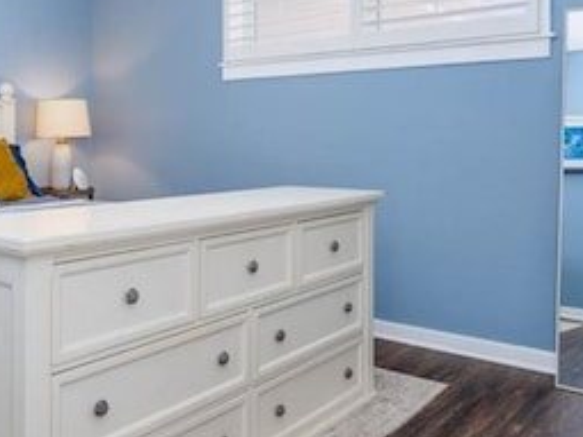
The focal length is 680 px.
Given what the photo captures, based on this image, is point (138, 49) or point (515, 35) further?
point (138, 49)

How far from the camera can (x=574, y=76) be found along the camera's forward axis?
3100 millimetres

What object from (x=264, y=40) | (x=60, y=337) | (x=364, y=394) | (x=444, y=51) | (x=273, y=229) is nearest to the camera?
(x=60, y=337)

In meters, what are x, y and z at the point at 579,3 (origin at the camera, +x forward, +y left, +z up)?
(3.08, -1.28, 0.97)

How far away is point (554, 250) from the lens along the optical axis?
328 centimetres

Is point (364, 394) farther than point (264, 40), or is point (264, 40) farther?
point (264, 40)

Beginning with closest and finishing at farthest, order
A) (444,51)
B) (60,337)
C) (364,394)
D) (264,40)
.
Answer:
(60,337) < (364,394) < (444,51) < (264,40)

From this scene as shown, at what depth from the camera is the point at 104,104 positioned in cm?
491

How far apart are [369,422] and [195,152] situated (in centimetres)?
232

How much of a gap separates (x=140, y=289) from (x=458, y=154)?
7.07 feet

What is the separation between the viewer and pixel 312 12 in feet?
12.7

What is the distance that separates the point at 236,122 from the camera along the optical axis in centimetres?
424

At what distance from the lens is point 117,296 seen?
1.72 metres

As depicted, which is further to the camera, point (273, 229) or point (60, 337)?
point (273, 229)

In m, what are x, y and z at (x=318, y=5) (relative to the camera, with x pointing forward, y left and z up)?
(3.84, -0.15, 1.24)

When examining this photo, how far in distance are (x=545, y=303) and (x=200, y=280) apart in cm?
198

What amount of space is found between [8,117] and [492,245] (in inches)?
121

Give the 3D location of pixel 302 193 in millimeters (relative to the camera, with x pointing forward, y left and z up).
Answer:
(2665, -35, 108)

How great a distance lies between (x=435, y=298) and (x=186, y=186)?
181 cm

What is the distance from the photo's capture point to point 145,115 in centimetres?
469

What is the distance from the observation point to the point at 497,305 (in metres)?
3.46

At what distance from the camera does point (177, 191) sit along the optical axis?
4.60 metres

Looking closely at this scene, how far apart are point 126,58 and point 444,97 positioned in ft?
7.86
